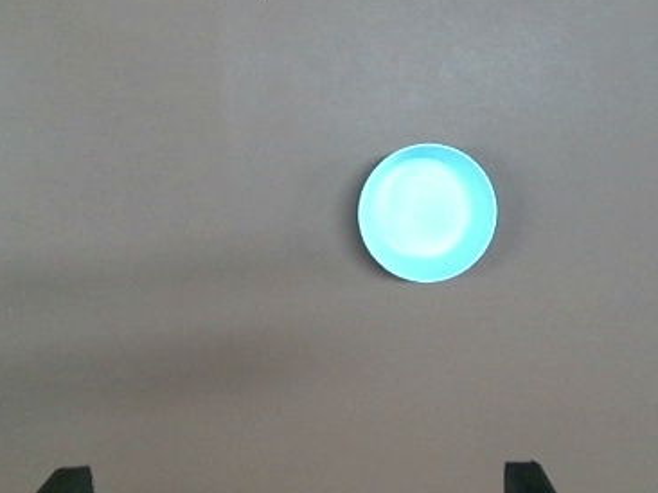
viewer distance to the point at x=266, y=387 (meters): 0.664
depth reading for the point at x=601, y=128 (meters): 0.623
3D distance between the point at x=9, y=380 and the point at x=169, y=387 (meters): 0.151
